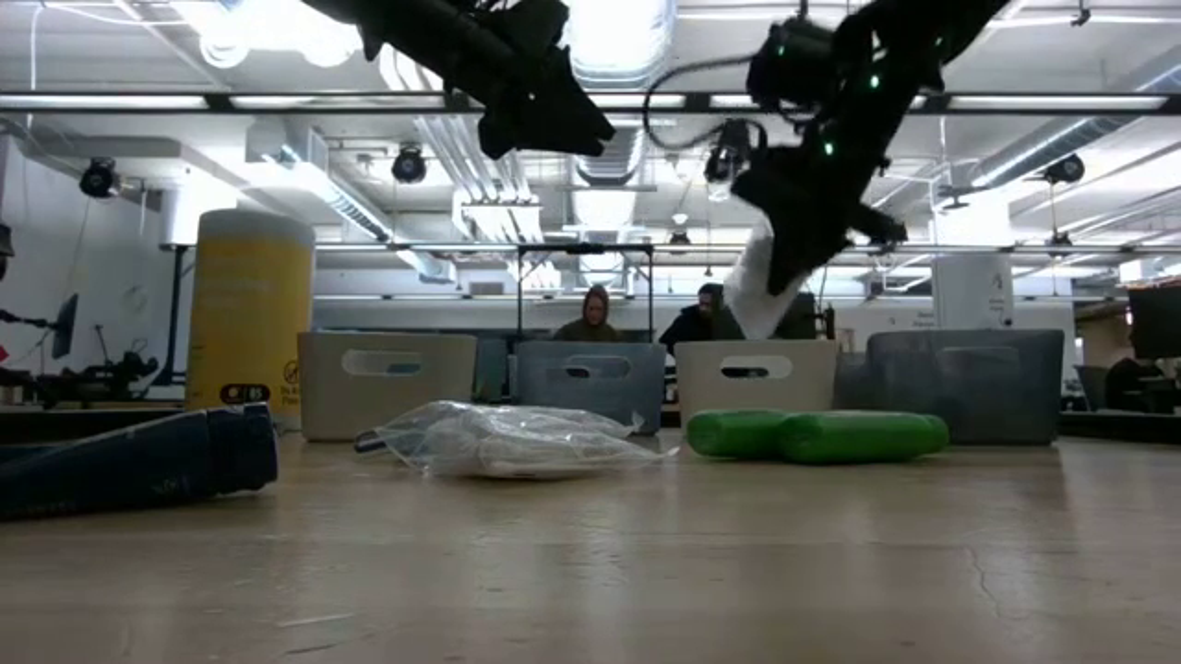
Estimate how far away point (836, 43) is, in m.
0.50
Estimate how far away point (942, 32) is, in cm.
46.5
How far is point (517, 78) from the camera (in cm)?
45.3
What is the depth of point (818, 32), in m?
0.52
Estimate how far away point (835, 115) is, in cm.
50.1
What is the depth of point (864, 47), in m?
0.50
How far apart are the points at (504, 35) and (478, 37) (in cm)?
2.6
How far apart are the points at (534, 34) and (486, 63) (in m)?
0.07
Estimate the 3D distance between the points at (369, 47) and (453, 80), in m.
0.07
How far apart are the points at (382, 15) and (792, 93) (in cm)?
34.4
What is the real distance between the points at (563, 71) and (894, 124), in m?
0.27
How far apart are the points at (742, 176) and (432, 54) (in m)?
0.27
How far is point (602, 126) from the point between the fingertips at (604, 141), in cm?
2.5
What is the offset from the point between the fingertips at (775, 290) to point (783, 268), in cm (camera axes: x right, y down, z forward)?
0.0, -1.9, -2.3
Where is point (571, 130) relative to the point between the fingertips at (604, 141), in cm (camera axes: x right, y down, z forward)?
-3.0, -1.5, 1.4
